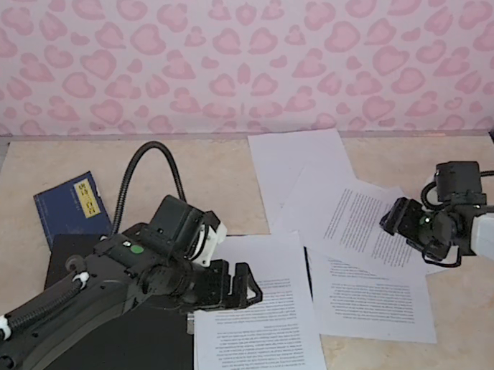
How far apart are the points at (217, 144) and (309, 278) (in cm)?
38.8
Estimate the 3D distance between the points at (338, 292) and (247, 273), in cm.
29.1
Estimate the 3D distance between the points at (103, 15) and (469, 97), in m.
0.80
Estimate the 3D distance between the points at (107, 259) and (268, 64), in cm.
65.7
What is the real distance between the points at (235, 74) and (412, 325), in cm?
60.4
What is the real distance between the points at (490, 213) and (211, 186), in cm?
57.4
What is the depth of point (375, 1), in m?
1.02
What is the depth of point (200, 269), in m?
0.75
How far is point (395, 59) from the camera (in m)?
1.12
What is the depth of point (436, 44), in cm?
108.8
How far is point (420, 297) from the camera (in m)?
0.97
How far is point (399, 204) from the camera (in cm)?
92.1
